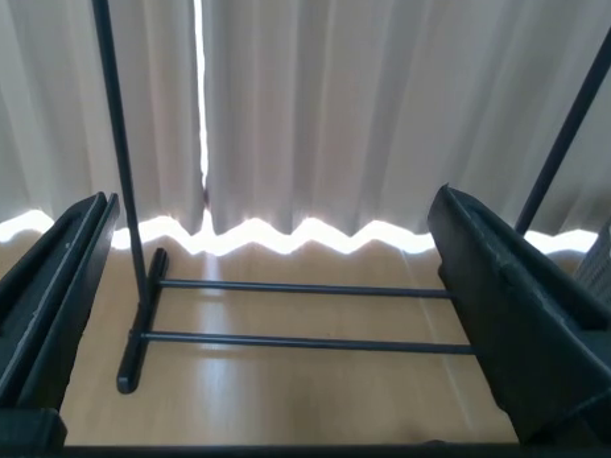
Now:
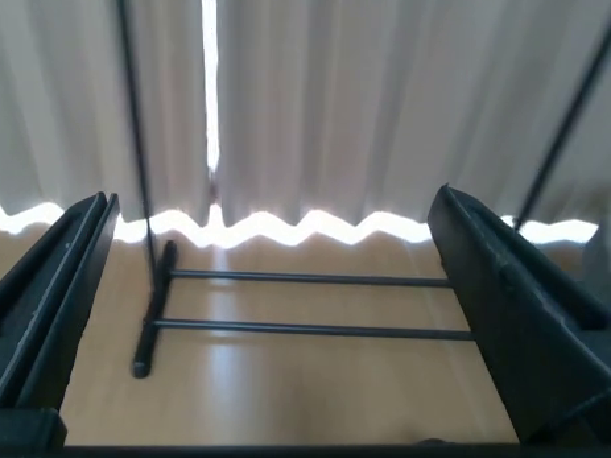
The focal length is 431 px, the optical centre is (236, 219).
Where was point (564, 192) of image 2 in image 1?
[566, 201]
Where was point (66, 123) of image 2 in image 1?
[53, 128]
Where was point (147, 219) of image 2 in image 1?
[134, 227]
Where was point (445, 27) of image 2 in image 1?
[443, 30]
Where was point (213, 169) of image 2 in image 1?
[205, 172]
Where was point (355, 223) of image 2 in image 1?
[351, 233]
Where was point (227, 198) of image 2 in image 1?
[219, 204]
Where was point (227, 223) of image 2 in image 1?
[218, 231]
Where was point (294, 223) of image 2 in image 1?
[288, 231]
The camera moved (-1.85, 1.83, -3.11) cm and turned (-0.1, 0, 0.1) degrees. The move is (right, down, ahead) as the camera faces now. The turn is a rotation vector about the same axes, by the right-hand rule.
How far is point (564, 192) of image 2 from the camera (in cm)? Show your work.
In image 1: (566, 201)
Lens distortion: too large to triangulate
Depth ≈ 109.9 cm
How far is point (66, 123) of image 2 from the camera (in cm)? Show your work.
In image 1: (53, 128)
Lens distortion: small
Without the rotation = (53, 128) rotated by (0.1, 0, -0.1) degrees = (53, 128)
Parallax in x = 53 − 66 = -13 px
Pixels from centre = 53 − 236 = -183 px
Depth = (focal length × move right − pixels from centre × move ahead) ÷ parallax = (431 × (-1.85) − (-183) × (-3.11)) ÷ (-13) = (-797.35 − 569.13) ÷ (-13) = -1366.48 ÷ (-13) = 105.1 cm
